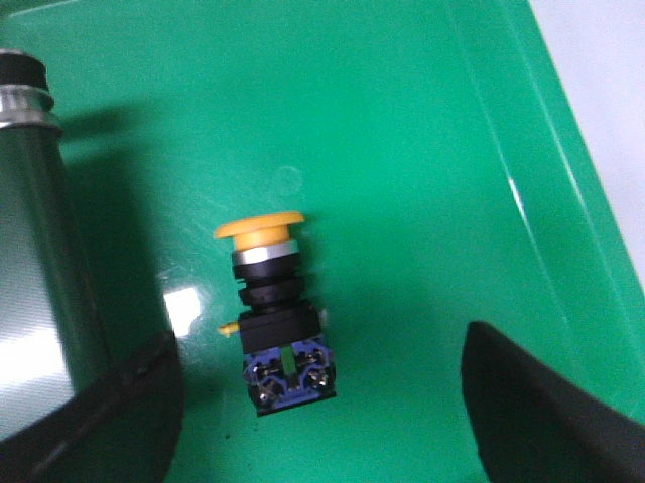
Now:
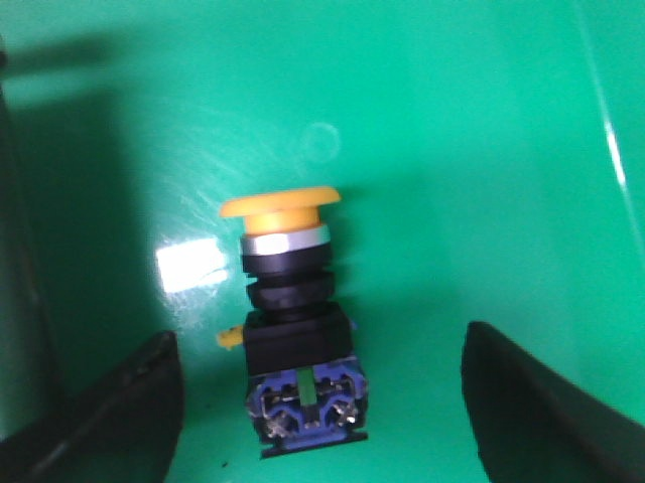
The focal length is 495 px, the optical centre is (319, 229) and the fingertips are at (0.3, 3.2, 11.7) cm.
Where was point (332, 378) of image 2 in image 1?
[306, 352]
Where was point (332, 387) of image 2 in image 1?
[307, 359]
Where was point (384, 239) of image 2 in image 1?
[340, 252]
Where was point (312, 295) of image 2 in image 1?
[288, 291]
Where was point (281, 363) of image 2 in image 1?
[268, 343]
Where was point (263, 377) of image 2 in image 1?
[255, 355]
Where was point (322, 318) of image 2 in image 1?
[296, 308]
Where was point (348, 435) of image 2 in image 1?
[321, 394]
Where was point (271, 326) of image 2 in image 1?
[259, 316]
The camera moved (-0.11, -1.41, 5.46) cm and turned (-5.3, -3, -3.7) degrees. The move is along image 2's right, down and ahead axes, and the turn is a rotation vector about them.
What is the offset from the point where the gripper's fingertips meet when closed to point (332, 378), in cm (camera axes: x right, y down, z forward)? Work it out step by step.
Match in image 1: (306, 352)
Lens distortion: small
Without the rotation = (306, 352) rotated by (5.3, 3, 3.7) degrees = (326, 304)
Parallax in y = 304 − 378 = -74 px
Pixels from centre = 304 − 229 = 75 px
Depth = (focal length × move down − pixels from centre × move ahead) / parallax = (495 × (-1.41) − 75 × 5.46) / (-74) = (-697.95 − 409.5) / (-74) = -1107.45 / (-74) = 15.0 cm
Right of the camera = (x − centre x) × depth / focal length = (332 − 319) × 15.0 / 495 = 0.4 cm
Down from the camera = (y − centre y) × depth / focal length = (378 − 229) × 15.0 / 495 = 4.5 cm
From the fingertips = (right, down, depth) − fingertips = (0.4, 4.5, 15.0) − (0.3, 3.2, 11.7) = (0.1, 1.3, 3.3) cm
Between the fingers? no
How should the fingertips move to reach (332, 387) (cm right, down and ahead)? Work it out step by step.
Match in image 1: (307, 359)
Lens distortion: small
Without the rotation = (307, 359) rotated by (5.3, 3, 3.7) degrees = (326, 311)
Parallax in y = 311 − 387 = -76 px
Pixels from centre = 311 − 229 = 82 px
Depth = (focal length × move down − pixels from centre × move ahead) / parallax = (495 × (-1.41) − 82 × 5.46) / (-76) = (-697.95 − 447.72) / (-76) = -1145.67 / (-76) = 15.1 cm
Right of the camera = (x − centre x) × depth / focal length = (332 − 319) × 15.1 / 495 = 0.4 cm
Down from the camera = (y − centre y) × depth / focal length = (387 − 229) × 15.1 / 495 = 4.8 cm
From the fingertips = (right, down, depth) − fingertips = (0.4, 4.8, 15.1) − (0.3, 3.2, 11.7) = (0.1, 1.6, 3.4) cm
Between the fingers? no
